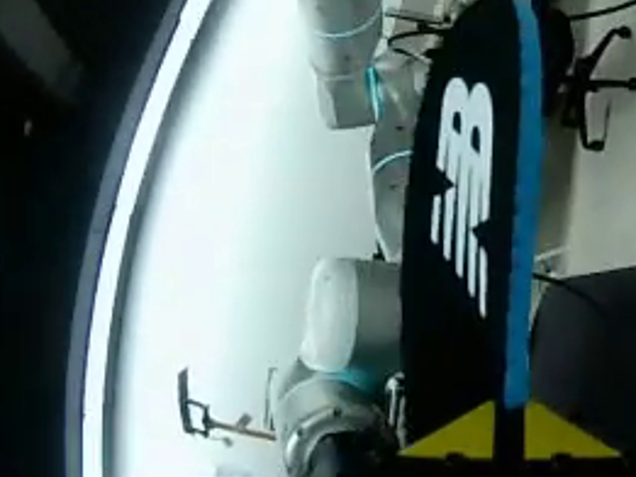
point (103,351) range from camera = 286.0 centimetres
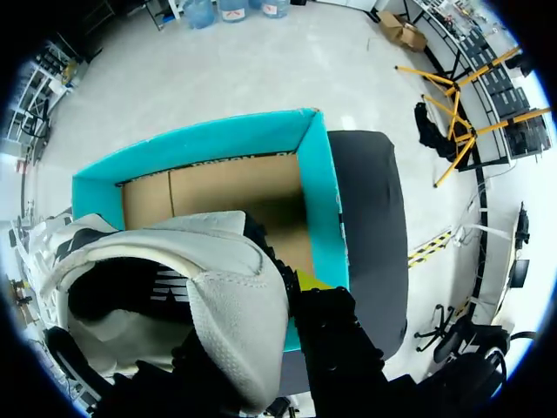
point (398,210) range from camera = 36.3 centimetres
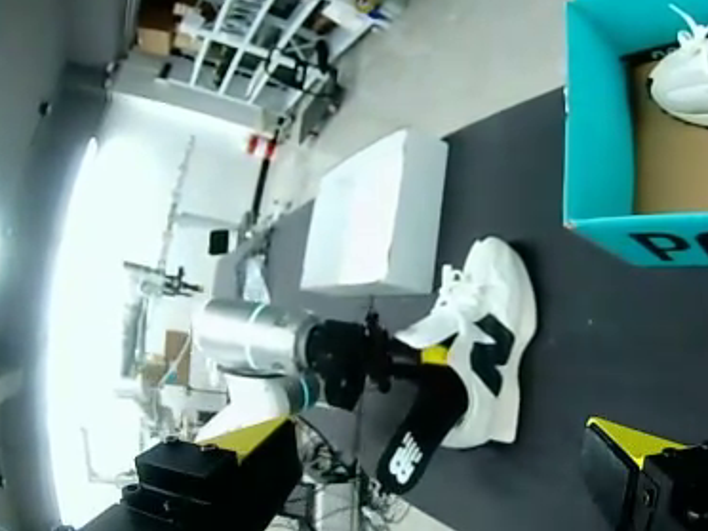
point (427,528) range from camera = 159.5 centimetres
